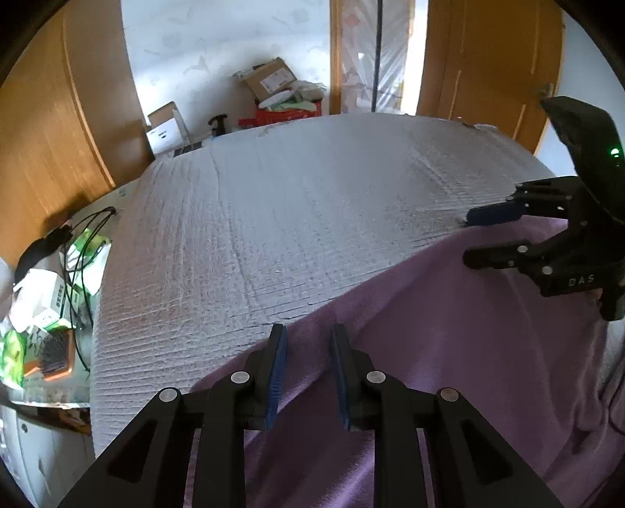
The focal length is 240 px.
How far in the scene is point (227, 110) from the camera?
919 millimetres

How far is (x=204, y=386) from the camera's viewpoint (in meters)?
0.112

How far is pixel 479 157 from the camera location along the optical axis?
0.287 m

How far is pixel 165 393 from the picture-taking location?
6.2 centimetres

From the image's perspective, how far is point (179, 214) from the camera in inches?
8.12

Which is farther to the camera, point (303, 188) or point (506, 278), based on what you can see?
point (303, 188)

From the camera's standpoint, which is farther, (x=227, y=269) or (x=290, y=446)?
(x=227, y=269)

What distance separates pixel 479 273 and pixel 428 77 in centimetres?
181.9

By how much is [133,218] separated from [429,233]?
0.299 metres

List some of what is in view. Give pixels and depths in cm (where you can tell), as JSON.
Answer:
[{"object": "purple garment", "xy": [468, 351], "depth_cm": 11.8}, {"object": "grey quilted bed cover", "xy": [293, 215], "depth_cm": 19.5}, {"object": "door", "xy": [488, 66]}, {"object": "cluttered side table", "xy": [51, 312]}]

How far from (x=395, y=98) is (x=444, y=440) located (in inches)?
77.31

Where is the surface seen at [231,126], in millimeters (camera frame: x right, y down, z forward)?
(-391, -697, 985)

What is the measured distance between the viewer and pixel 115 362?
0.390 feet

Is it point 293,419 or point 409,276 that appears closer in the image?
point 293,419

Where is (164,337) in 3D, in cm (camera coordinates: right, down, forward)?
(-9.7, 4.6, 13.3)

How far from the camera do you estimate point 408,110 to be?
1.483 metres

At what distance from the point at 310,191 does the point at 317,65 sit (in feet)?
3.732

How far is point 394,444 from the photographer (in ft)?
0.153
